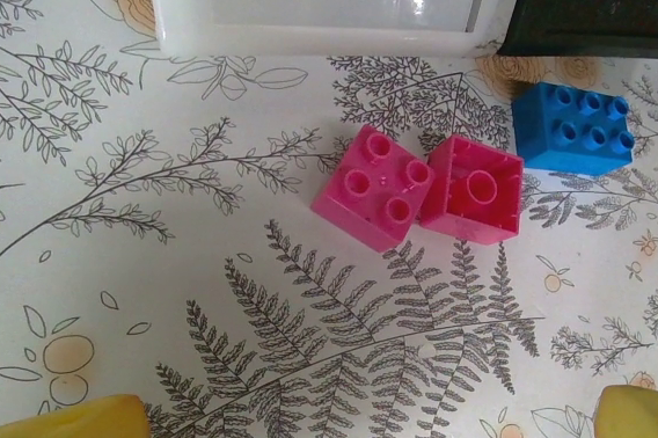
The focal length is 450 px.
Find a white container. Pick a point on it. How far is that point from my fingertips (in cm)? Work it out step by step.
Where the fingertips would meet: at (370, 413), depth ≈ 9.4 cm
White container: at (210, 11), depth ≈ 12.6 cm
Ahead = object depth − fingertip depth = 12.6 − 9.4 = 3.2 cm
Right of the fingertips ≈ -4.4 cm
Down from the fingertips ≈ -10.1 cm
Straight-line distance = √(ahead² + right² + down²) = √(3.2² + (-4.4)² + (-10.1)²) = 11.5 cm
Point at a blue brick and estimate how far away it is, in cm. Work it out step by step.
Pixel: (570, 129)
Opposite edges: (513, 122), (631, 135)
Span in pixels = √((631 − 513)² + (135 − 122)²) = 119 px
Actual span ≈ 5.1 cm
Distance = focal length × actual span ÷ span in pixels = 450 × 5.1 ÷ 119 = 19.3 cm
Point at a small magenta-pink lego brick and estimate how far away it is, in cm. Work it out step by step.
Pixel: (377, 189)
Opposite edges: (349, 234), (404, 150)
Span in pixels = √((404 − 349)² + (234 − 150)²) = 100 px
Actual span ≈ 3.5 cm
Distance = focal length × actual span ÷ span in pixels = 450 × 3.5 ÷ 100 = 15.8 cm
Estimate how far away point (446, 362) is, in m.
0.171
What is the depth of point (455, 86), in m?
0.198
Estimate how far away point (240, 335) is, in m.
0.147
